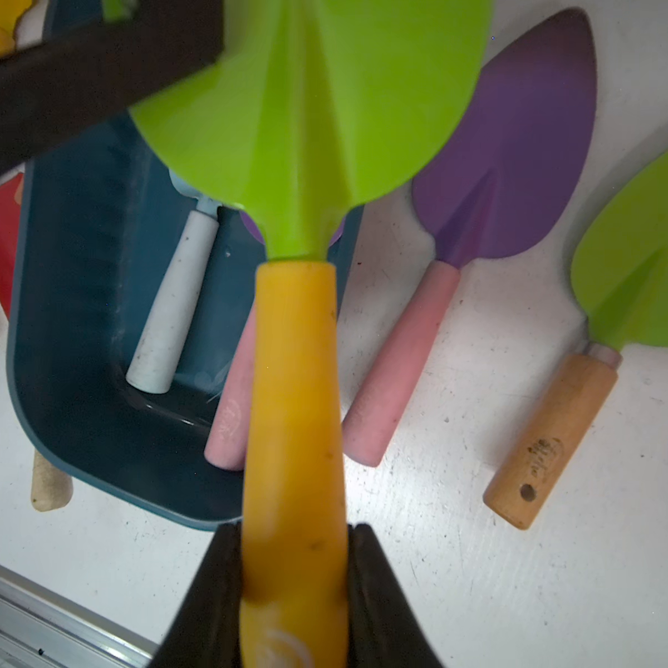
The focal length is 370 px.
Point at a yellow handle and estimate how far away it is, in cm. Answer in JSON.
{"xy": [295, 539], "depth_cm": 6.8}
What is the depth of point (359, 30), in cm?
7.9
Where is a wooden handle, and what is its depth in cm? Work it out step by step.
Pixel: (517, 490)
Edges: (502, 517), (597, 358)
Apparent size = sqrt((597 - 502)^2 + (517 - 358)^2) = 185 px
True size ≈ 8.1 cm
Depth = focal length * true size / apparent size = 370 * 8.1 / 185 = 16.2 cm
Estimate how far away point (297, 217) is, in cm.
8.6
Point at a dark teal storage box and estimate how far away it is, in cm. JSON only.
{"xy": [106, 212], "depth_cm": 23.4}
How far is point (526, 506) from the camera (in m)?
0.171
